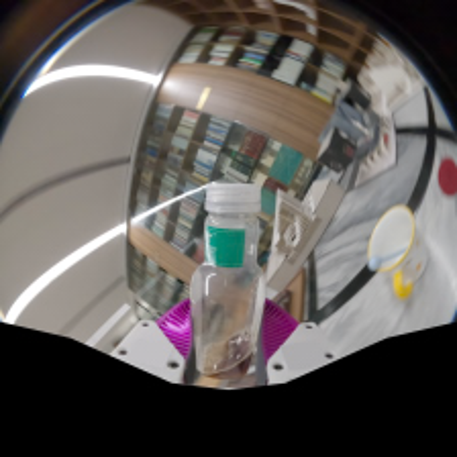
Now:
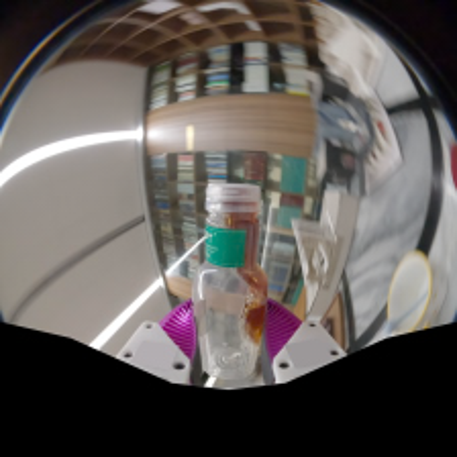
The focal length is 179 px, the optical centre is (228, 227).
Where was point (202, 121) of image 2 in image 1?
[222, 87]
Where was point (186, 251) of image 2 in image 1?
[158, 204]
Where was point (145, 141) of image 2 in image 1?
[160, 88]
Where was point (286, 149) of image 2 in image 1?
[288, 140]
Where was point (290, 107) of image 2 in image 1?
[308, 106]
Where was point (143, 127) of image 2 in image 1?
[164, 75]
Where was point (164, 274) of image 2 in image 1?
[129, 221]
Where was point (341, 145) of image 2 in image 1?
[347, 138]
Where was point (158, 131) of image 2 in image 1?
[176, 83]
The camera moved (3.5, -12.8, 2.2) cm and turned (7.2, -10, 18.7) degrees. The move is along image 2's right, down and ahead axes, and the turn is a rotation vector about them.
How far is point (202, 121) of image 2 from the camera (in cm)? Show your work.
Same point in image 1: (222, 87)
Lens distortion: too large to triangulate
Estimated depth ≈ 198.6 cm
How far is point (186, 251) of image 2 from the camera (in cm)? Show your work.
Same point in image 1: (158, 204)
Lens distortion: too large to triangulate
Estimated depth ≈ 304.2 cm
